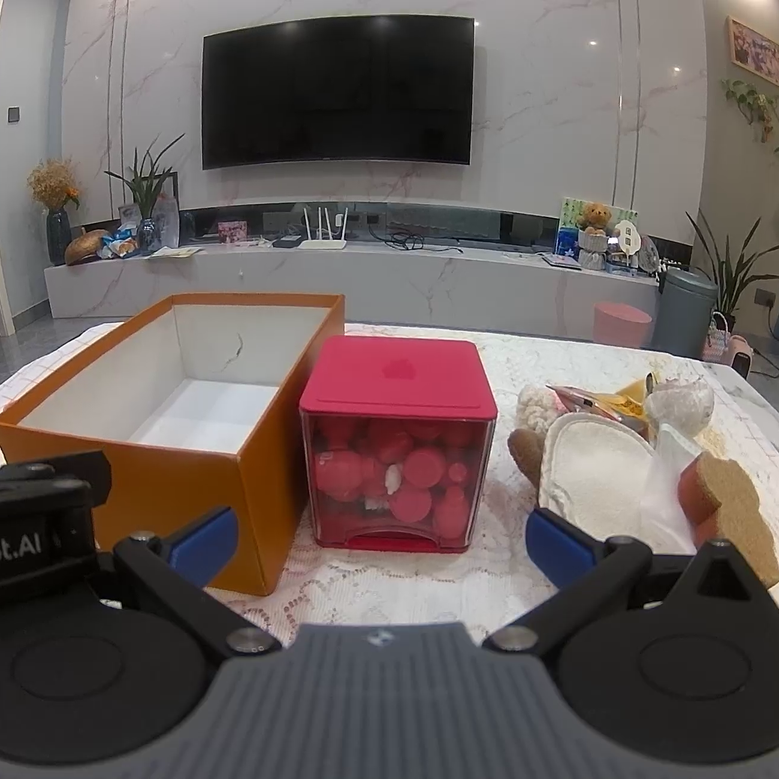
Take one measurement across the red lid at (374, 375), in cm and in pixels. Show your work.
Real size ≈ 12.2 cm
Edge pixels: (311, 373), (487, 381)
Apparent size = √((487 - 311)² + (381 - 373)²) = 176 px
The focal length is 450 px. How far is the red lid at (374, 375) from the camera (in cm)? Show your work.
Distance from the camera = focal length · real size / apparent size = 450 · 12.2 / 176 = 31.2 cm
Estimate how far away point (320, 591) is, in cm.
28.4
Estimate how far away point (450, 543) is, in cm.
31.0
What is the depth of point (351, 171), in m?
1.745
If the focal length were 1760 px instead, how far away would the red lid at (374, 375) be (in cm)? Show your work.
Distance from the camera = focal length · real size / apparent size = 1760 · 12.2 / 176 = 122.0 cm
